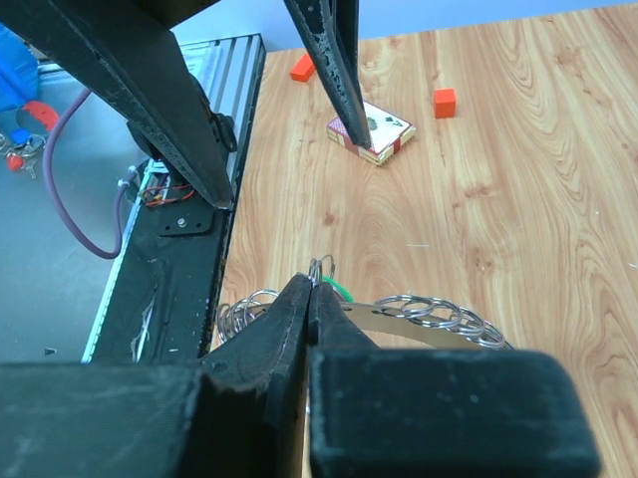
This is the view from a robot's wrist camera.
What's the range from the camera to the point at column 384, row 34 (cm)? About 70 cm.
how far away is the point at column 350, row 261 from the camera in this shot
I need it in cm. About 46 cm.
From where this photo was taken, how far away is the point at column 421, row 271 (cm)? About 43 cm.
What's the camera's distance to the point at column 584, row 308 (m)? About 0.38 m.
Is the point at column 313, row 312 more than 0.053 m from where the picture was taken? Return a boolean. True
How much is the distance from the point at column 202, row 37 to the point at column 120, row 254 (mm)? About 439 mm.
